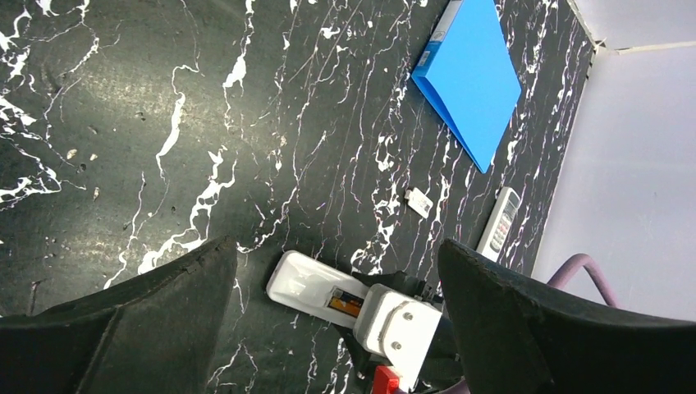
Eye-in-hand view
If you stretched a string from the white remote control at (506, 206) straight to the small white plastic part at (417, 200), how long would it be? ~22.6cm
